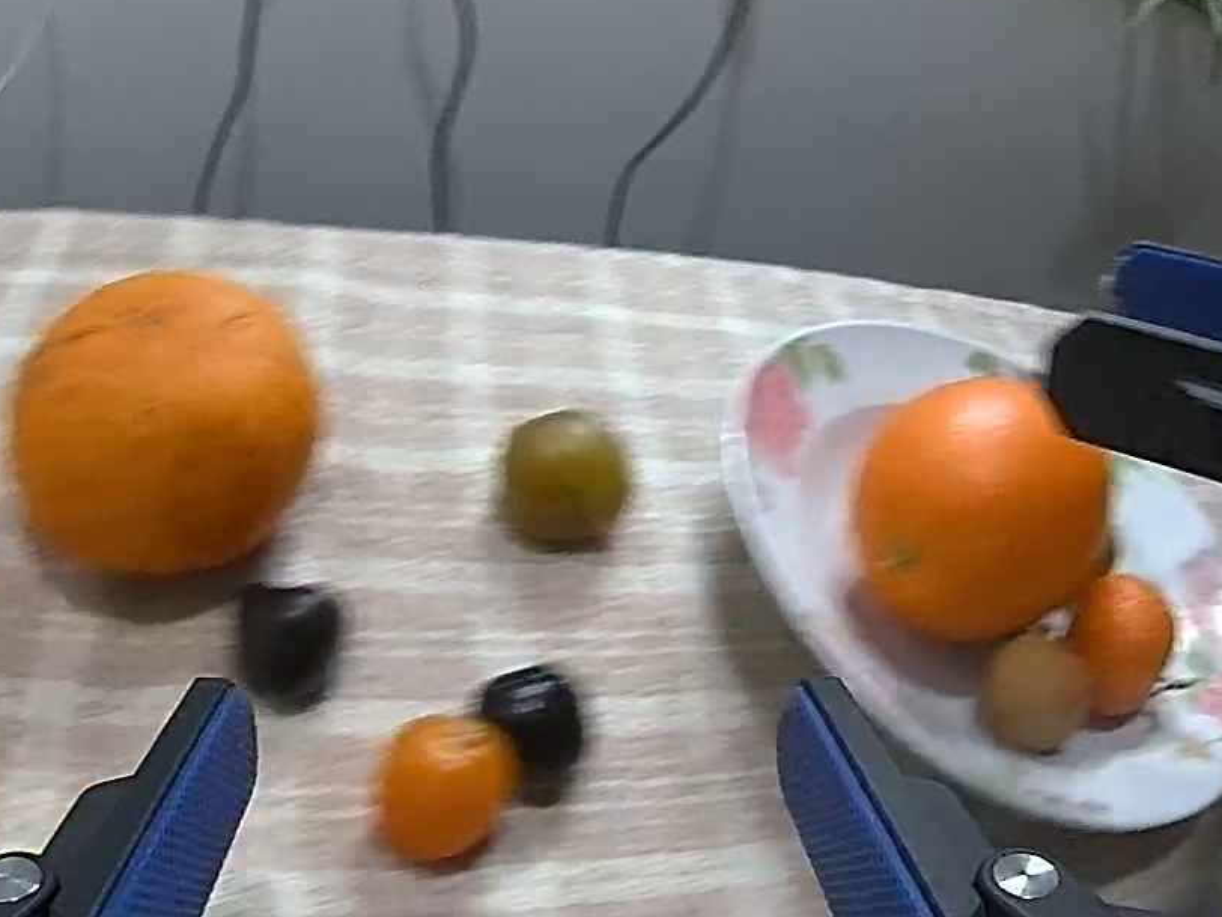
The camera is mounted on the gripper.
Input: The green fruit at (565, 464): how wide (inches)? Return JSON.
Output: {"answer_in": 1.2}
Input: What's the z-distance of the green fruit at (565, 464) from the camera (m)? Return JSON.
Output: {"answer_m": 0.218}
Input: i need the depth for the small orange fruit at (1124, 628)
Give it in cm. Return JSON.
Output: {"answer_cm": 19.3}
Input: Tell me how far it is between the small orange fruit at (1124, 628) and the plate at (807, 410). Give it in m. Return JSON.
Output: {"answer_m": 0.108}
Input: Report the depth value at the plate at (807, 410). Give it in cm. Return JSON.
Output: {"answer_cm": 25.3}
